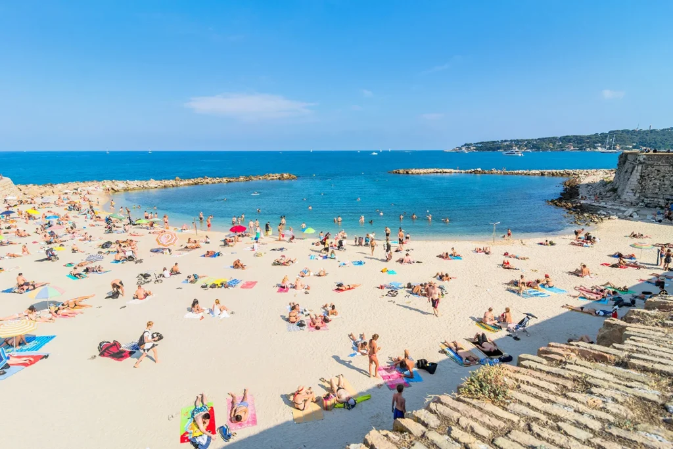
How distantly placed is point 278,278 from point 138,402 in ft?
31.6

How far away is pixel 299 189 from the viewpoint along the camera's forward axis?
64625 mm

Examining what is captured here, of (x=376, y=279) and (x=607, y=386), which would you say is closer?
(x=607, y=386)

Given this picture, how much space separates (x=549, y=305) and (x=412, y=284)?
5.67 metres

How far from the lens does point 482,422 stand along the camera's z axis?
171 inches

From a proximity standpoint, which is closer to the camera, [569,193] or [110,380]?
[110,380]

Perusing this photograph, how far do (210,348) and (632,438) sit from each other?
34.7 feet

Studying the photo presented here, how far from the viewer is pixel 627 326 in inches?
264

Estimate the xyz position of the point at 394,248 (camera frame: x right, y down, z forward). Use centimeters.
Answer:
(398, 164, 2380)

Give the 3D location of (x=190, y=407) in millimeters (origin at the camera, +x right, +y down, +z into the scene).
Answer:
(-3589, 4484, 8438)

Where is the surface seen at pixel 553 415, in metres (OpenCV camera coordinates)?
(2.69, 2.37, 4.27)

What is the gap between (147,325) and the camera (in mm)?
11328

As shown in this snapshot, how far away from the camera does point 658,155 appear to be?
32.7 m

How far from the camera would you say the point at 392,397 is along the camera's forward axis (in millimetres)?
8852

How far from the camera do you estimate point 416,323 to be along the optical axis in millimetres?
12875

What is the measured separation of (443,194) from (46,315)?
5139 centimetres

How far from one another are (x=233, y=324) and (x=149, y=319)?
3317 millimetres

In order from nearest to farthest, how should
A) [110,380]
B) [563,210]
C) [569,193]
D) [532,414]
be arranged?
[532,414]
[110,380]
[563,210]
[569,193]

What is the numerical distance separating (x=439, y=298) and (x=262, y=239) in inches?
638

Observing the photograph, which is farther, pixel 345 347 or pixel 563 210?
pixel 563 210

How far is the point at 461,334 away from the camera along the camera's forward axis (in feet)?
39.1

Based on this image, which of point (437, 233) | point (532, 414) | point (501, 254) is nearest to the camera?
point (532, 414)

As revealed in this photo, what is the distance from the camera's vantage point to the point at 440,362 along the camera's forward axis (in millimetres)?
10273
